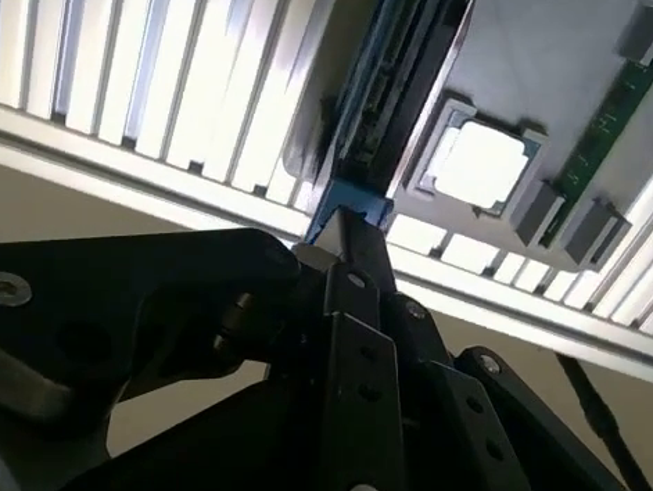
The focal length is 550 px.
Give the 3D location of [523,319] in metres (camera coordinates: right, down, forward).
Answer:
(0.139, 0.052, 0.380)

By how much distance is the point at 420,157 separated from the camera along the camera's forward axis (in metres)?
0.304

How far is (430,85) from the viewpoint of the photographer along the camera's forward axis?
0.154 meters

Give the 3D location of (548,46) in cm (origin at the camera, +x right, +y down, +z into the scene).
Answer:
(11.6, -10.3, 28.8)

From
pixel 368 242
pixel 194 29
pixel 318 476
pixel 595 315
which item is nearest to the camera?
pixel 318 476

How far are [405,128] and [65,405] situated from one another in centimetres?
12.1

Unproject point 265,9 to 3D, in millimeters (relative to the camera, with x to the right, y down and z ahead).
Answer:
(-31, -121, 287)

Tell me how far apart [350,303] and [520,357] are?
1.426m

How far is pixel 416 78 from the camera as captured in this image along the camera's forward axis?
152 millimetres

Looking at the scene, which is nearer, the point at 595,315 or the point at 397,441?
the point at 397,441

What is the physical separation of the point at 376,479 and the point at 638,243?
347 mm

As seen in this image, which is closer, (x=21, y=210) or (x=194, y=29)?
(x=194, y=29)

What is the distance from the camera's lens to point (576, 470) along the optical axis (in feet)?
0.290

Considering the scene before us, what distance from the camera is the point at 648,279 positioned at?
1.189 feet

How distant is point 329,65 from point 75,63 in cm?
13.7

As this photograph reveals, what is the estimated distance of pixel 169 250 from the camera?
93 mm

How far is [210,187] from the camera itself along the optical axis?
1.093ft

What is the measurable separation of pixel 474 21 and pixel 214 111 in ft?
0.483

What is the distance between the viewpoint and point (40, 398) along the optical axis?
0.062 m

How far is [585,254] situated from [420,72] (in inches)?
8.53

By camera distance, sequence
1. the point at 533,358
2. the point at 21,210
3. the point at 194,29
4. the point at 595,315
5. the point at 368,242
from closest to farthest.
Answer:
the point at 368,242 → the point at 194,29 → the point at 595,315 → the point at 21,210 → the point at 533,358

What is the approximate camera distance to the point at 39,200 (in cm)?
122.8

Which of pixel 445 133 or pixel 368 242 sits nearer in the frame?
pixel 368 242
